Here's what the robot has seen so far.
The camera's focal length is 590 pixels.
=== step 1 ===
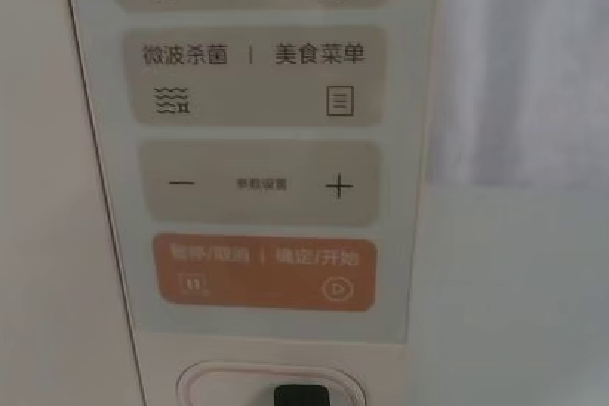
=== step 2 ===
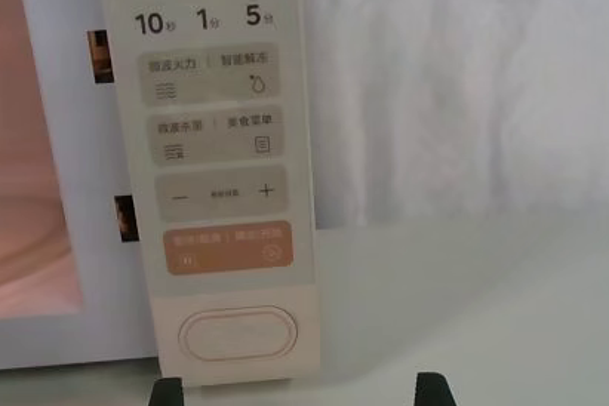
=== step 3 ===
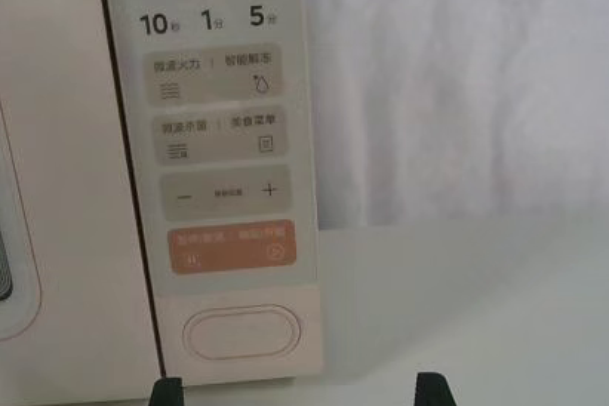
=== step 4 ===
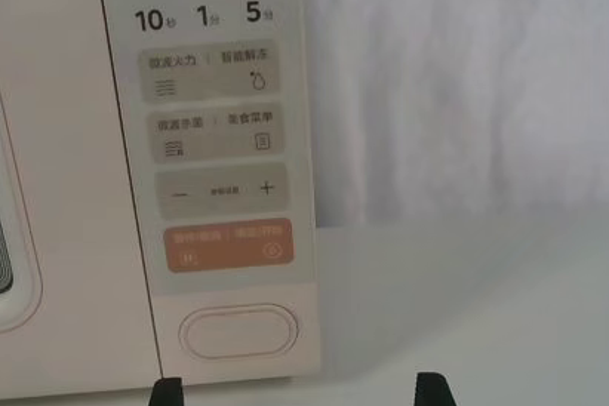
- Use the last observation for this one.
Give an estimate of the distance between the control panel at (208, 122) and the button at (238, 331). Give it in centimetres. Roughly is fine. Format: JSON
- {"estimate_cm": 10}
